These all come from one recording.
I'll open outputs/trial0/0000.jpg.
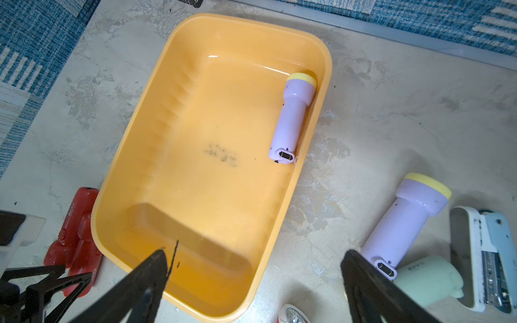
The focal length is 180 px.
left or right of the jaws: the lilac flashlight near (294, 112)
Right, no doubt.
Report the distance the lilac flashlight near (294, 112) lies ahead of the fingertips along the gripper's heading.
About 20.5cm.
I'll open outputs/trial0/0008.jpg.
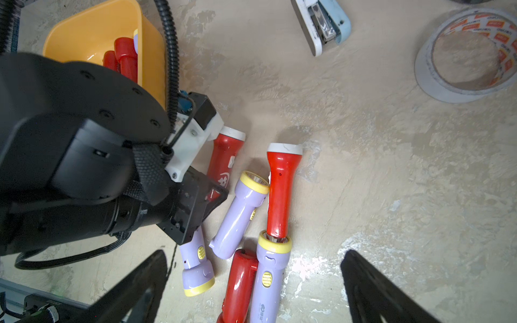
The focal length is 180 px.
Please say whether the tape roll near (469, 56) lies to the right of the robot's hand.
Yep
